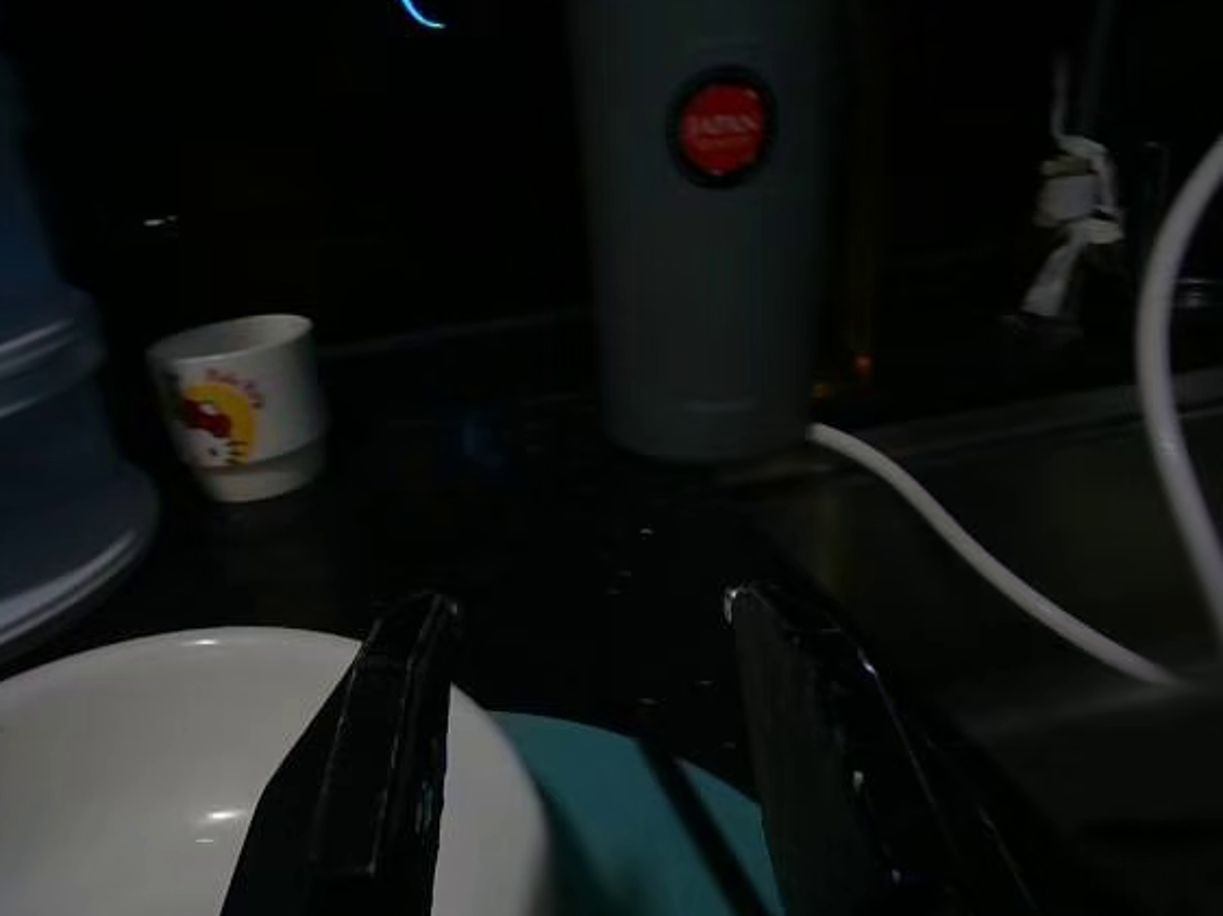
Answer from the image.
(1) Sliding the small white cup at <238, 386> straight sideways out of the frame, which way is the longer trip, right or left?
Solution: right
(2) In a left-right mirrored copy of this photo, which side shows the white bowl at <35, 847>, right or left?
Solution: right
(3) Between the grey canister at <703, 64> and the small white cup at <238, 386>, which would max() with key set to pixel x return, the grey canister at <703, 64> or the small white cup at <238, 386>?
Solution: the grey canister
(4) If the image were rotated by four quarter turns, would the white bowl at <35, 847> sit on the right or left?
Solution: left
